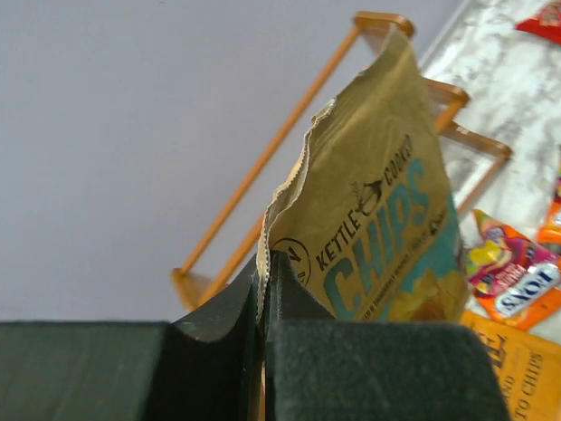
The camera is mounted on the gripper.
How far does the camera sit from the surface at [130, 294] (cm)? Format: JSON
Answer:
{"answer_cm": 69.2}
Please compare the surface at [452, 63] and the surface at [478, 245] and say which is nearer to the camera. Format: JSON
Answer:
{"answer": "surface at [478, 245]"}
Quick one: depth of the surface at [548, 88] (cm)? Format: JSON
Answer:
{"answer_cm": 59.6}
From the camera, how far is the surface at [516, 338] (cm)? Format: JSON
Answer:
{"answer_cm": 48.2}
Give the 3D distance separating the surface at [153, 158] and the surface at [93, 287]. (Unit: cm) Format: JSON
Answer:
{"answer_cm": 26.4}
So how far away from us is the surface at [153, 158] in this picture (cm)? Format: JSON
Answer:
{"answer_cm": 59.2}
